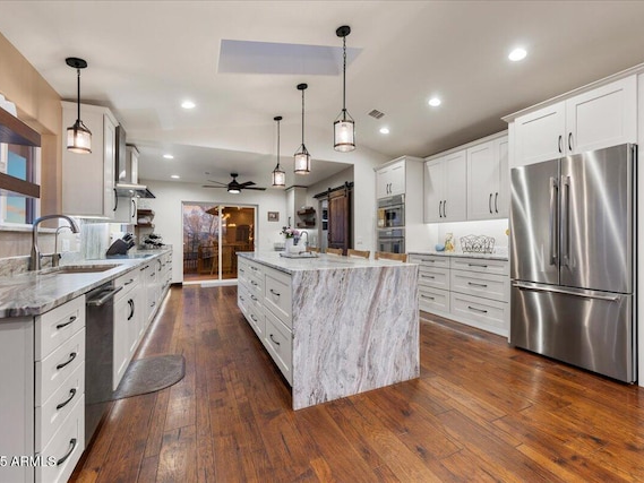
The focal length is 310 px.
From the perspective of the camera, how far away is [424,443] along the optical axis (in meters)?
1.71

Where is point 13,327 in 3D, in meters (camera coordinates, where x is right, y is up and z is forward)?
(-1.08, -0.30, 1.15)

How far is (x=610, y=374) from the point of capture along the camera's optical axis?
240 centimetres

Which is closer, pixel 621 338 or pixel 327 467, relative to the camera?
pixel 327 467

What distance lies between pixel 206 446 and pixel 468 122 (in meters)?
4.51

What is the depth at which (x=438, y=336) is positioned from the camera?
11.7 feet

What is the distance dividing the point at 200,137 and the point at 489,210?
13.6 feet

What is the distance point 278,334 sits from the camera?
7.96 feet

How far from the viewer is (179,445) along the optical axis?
5.76 feet

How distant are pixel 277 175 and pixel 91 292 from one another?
8.94 feet

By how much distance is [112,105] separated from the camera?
3.56m

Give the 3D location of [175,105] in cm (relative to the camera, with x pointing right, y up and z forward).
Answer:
(-171, 161, 379)

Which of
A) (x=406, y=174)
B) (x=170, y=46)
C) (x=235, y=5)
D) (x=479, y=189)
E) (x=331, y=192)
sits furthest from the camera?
(x=331, y=192)

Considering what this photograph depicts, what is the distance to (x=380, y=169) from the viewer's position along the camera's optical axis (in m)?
5.62

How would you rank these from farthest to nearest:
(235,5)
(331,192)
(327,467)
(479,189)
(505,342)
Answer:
(331,192) > (479,189) > (505,342) > (235,5) > (327,467)

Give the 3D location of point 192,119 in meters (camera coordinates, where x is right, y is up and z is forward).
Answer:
(-1.71, 1.63, 4.26)

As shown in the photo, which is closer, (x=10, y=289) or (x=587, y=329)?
(x=10, y=289)

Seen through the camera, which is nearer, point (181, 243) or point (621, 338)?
point (621, 338)

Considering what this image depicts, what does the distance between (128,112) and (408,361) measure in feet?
13.4

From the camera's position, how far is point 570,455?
1579mm

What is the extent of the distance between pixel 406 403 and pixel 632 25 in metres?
3.35

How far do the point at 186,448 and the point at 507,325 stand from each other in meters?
3.33

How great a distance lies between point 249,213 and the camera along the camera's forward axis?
27.4ft
